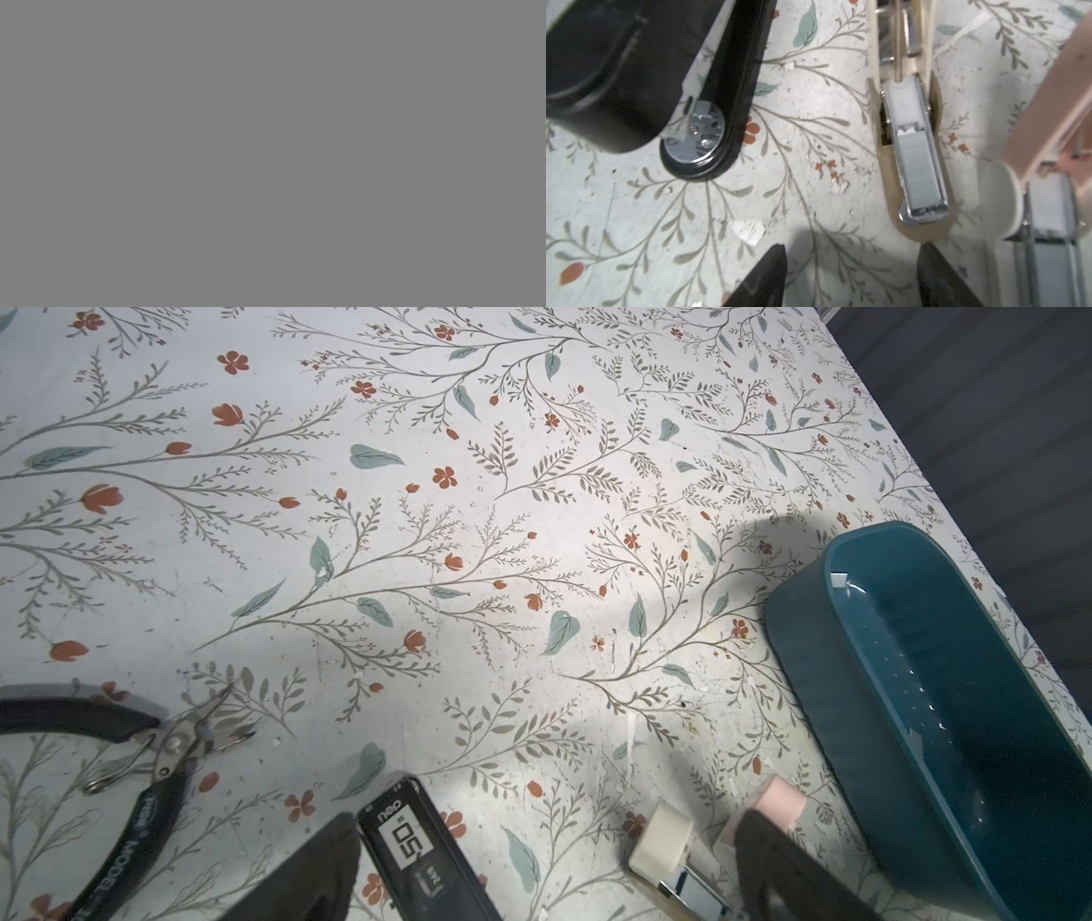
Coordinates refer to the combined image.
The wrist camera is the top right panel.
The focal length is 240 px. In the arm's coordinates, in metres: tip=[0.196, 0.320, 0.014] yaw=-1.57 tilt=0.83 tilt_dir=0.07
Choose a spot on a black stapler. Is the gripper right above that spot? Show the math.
Black stapler: pixel (649, 38)
Going straight down, the gripper lands at: (851, 255)
Gap right in the picture ≈ -0.055 m
Gap up in the picture ≈ 0.061 m
Picture right, in the arm's axes = (cos(yaw), sin(yaw)) = (cos(-1.57), sin(-1.57)) = (0.001, -1.000)
Picture up, in the arm's axes = (-sin(yaw), cos(yaw)) = (1.000, 0.001)
Move = gap right × picture right + gap up × picture up = -0.055 × (0.001, -1.000) + 0.061 × (1.000, 0.001) = (0.061, 0.055) m
Goal = tip + move = (0.196, 0.320) + (0.061, 0.055) = (0.257, 0.375) m
Length of the move = √(0.061² + 0.055²) = 0.082 m
Lined up (within 0.02 m)? 0.082 ≥ 0.02, so no
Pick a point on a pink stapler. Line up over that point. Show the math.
Pink stapler: pixel (1074, 136)
Going straight down, the gripper lands at: (851, 255)
Gap right in the picture ≈ 0.074 m
Gap up in the picture ≈ 0.035 m
Picture right, in the arm's axes = (cos(yaw), sin(yaw)) = (cos(-1.57), sin(-1.57)) = (0.001, -1.000)
Picture up, in the arm's axes = (-sin(yaw), cos(yaw)) = (1.000, 0.001)
Move = gap right × picture right + gap up × picture up = 0.074 × (0.001, -1.000) + 0.035 × (1.000, 0.001) = (0.035, -0.074) m
Goal = tip + move = (0.196, 0.320) + (0.035, -0.074) = (0.231, 0.246) m
Length of the move = √(0.035² + (-0.074)²) = 0.082 m
Lined up before the move (within 0.02 m)? 0.082 ≥ 0.02, so no
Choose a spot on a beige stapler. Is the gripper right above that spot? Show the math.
Beige stapler: pixel (915, 136)
Going straight down, the gripper lands at: (851, 255)
Gap right in the picture ≈ 0.027 m
Gap up in the picture ≈ 0.042 m
Picture right, in the arm's axes = (cos(yaw), sin(yaw)) = (cos(-1.57), sin(-1.57)) = (0.001, -1.000)
Picture up, in the arm's axes = (-sin(yaw), cos(yaw)) = (1.000, 0.001)
Move = gap right × picture right + gap up × picture up = 0.027 × (0.001, -1.000) + 0.042 × (1.000, 0.001) = (0.042, -0.027) m
Goal = tip + move = (0.196, 0.320) + (0.042, -0.027) = (0.238, 0.293) m
Length of the move = √(0.042² + (-0.027)²) = 0.050 m
Lined up (within 0.02 m)? 0.050 ≥ 0.02, so no
